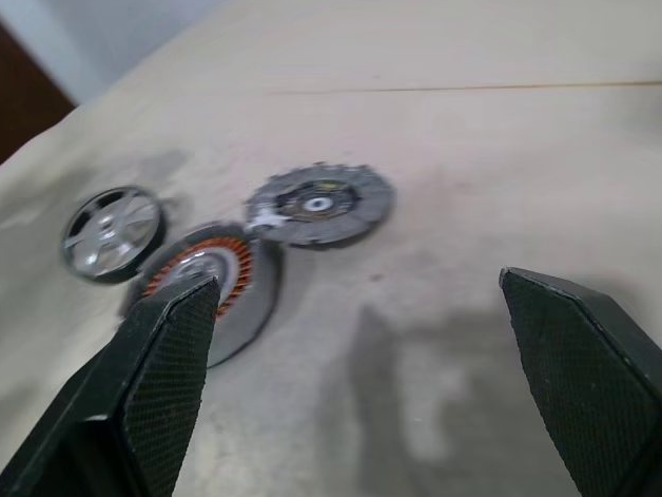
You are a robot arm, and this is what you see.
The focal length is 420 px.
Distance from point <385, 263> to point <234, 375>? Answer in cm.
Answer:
9.3 centimeters
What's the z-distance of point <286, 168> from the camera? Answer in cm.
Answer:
30.5 centimeters
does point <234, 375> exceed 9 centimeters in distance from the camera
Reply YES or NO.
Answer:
YES
